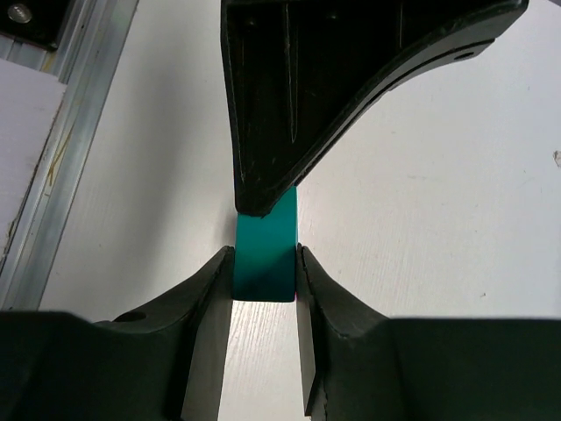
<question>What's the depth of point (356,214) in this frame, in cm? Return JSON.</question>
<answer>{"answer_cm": 43}</answer>
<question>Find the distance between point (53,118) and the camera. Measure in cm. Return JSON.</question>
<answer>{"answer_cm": 35}</answer>
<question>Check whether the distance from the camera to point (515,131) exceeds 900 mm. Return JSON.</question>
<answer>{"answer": false}</answer>
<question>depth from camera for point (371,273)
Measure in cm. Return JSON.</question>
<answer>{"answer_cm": 43}</answer>
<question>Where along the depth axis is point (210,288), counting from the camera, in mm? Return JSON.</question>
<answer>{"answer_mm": 97}</answer>
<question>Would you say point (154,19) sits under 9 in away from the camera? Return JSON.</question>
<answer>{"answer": false}</answer>
